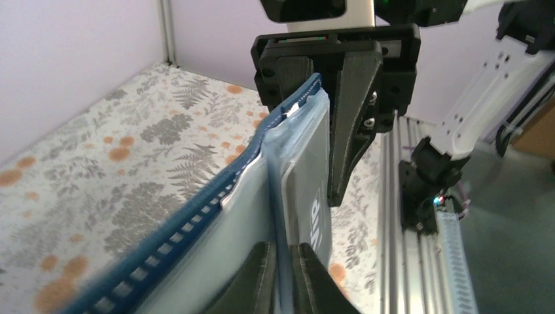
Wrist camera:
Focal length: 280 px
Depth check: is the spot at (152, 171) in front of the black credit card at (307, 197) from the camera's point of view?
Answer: no
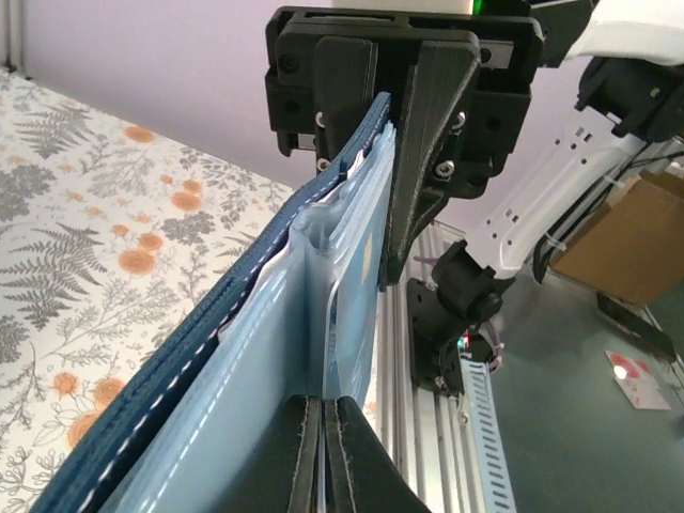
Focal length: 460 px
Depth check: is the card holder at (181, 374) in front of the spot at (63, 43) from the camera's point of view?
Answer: yes
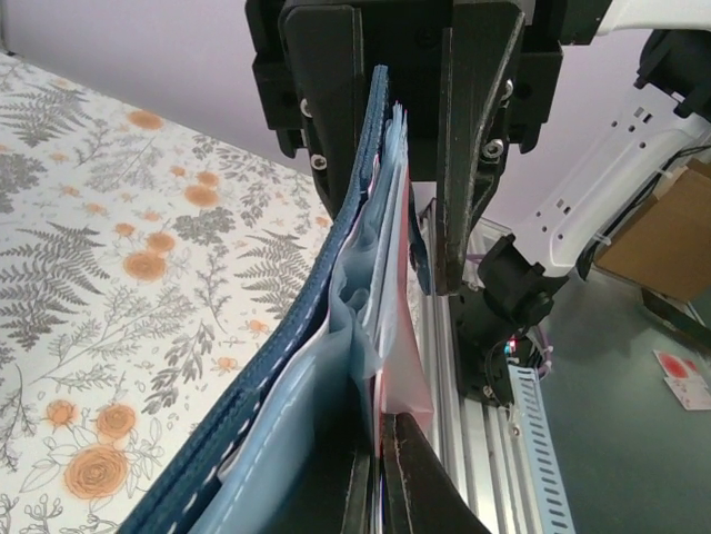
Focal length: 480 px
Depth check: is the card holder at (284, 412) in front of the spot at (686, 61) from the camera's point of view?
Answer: yes
